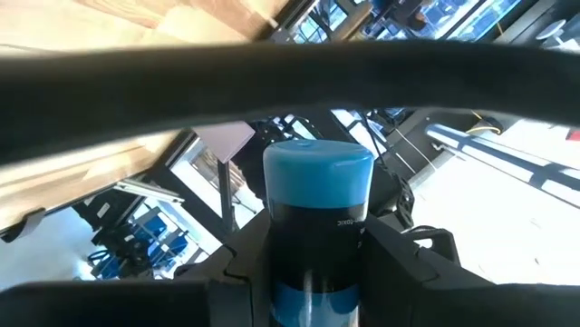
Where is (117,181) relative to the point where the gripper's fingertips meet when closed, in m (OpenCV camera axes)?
(-0.351, 0.010, 0.460)

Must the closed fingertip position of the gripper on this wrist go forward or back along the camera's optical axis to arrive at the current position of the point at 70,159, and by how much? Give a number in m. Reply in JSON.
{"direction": "forward", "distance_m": 0.258}

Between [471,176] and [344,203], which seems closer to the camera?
[344,203]

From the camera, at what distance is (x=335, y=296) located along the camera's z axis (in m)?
0.08

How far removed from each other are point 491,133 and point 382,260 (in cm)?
454.5

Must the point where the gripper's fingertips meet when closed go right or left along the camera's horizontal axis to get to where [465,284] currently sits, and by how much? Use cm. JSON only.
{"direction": "right", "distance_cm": 2.4}

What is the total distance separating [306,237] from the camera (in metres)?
0.08

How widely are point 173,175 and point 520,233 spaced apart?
353.6 centimetres

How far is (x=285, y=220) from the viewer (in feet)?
0.27

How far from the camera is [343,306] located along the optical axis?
3.32 inches

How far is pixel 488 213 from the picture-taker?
3.37m

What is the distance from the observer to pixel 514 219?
3.09 m

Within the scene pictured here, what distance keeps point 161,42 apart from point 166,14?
39 millimetres

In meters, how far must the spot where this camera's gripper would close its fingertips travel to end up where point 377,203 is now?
0.45

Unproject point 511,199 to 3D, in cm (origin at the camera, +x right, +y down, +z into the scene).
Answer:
(244.4, 36.7, 323.1)

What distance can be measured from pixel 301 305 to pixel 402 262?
32 millimetres

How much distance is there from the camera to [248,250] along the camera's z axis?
7.1 cm

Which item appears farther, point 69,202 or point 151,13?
point 69,202

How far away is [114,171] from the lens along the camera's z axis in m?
0.52

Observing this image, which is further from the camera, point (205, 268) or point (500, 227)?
point (500, 227)

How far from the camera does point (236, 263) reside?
2.53 inches

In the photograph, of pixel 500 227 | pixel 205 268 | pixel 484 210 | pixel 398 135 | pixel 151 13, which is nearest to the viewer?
pixel 205 268

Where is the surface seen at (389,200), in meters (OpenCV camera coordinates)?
(0.175, 0.061, 0.526)

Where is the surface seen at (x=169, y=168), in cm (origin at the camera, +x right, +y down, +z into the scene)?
(-28.7, 0.5, 68.9)

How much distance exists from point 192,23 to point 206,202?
433mm

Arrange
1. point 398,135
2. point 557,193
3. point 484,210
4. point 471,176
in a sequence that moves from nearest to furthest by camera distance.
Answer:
1. point 557,193
2. point 484,210
3. point 471,176
4. point 398,135

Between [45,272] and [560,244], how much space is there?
5.26 meters
